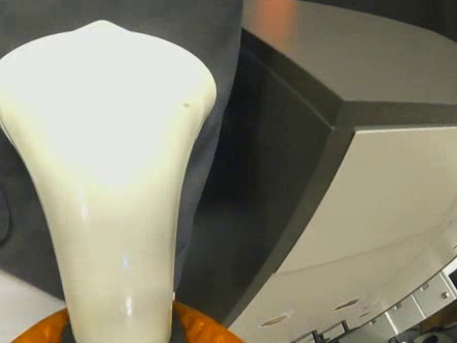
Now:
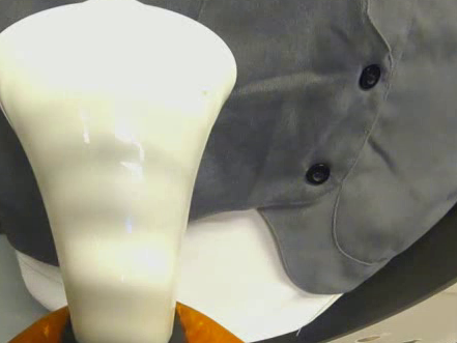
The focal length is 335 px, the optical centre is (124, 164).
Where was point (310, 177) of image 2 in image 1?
out of view
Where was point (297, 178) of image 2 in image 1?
out of view
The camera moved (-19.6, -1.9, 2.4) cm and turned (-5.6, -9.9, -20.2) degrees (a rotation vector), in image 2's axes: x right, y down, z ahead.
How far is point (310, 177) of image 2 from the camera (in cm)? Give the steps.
In image 1: out of view, so can't triangulate
Depth by eye ≈ 20.1 cm
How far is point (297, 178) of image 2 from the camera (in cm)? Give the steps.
In image 1: out of view, so can't triangulate
Depth by eye ≈ 20.2 cm
